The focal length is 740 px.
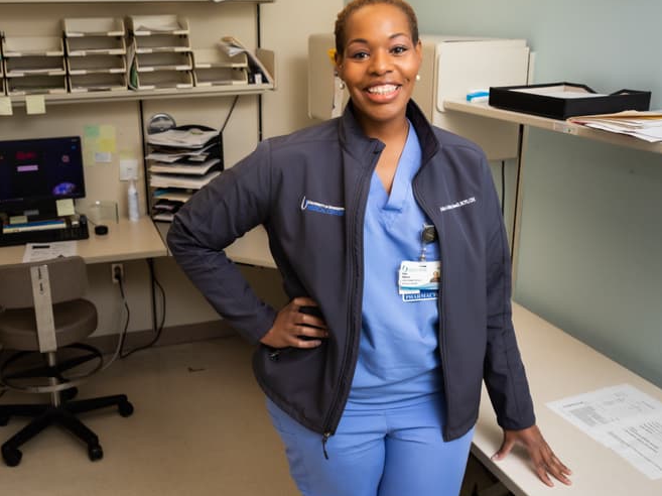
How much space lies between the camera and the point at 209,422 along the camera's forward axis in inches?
129

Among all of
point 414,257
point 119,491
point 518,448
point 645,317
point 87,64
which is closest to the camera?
point 414,257

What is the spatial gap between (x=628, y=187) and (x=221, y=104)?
2.24 metres

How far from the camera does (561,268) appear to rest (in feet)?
8.05

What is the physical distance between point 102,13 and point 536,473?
9.31 feet

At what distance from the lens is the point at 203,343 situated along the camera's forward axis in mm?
4094

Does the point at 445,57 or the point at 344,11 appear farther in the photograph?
the point at 445,57

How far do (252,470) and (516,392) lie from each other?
1.57 metres

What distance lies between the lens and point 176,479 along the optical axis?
2886mm

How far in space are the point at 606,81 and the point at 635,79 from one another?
113 mm

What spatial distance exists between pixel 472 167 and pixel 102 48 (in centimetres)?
238

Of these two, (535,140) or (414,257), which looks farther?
(535,140)

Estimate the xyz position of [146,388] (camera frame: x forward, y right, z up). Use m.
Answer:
(3.59, -0.90, -0.69)

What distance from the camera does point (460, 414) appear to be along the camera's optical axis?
59.6 inches

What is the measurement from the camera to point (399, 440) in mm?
1503

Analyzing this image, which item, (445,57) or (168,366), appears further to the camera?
(168,366)

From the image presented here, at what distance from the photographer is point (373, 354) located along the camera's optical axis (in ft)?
4.73

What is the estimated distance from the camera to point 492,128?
2.52 m

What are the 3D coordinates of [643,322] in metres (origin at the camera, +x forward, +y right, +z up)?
(2.15, 0.89, -0.21)

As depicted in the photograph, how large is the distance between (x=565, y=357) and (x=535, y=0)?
3.74 feet

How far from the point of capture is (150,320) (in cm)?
400

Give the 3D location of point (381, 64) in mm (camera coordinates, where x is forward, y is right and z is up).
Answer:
(1404, 95, 348)

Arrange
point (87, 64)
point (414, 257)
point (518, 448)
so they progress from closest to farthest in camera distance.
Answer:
1. point (414, 257)
2. point (518, 448)
3. point (87, 64)
